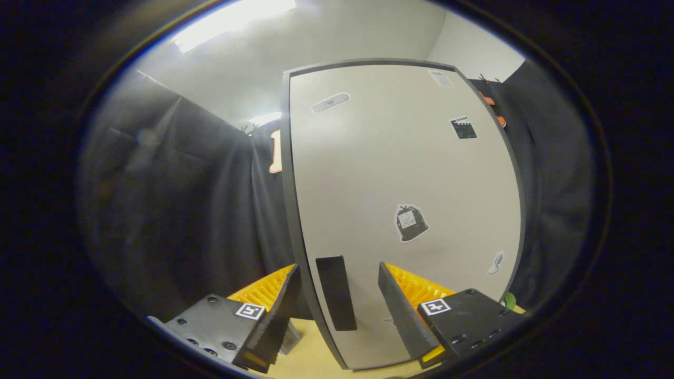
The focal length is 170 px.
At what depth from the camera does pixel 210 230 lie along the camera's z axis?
632mm

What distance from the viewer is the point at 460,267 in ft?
0.602

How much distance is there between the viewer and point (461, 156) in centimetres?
20.6

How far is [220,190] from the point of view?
73.9 cm

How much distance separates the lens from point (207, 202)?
64.7cm

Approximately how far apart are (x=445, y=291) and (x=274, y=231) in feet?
2.842

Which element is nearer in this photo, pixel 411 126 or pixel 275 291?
pixel 275 291

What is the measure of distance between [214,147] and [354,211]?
921mm

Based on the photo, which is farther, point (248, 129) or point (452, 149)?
point (248, 129)

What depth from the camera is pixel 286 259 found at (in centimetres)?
79.2

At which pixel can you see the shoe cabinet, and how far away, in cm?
[405, 173], 21.7 cm

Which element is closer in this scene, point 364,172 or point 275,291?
point 275,291

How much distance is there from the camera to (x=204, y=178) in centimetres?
64.3

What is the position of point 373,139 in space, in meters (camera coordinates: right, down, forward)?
(0.047, -0.094, 0.231)

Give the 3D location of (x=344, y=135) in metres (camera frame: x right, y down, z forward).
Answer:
(0.006, -0.102, 0.239)

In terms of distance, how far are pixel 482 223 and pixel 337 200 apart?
21.9 centimetres

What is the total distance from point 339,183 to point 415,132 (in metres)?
0.143

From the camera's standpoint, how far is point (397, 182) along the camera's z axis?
0.217 meters
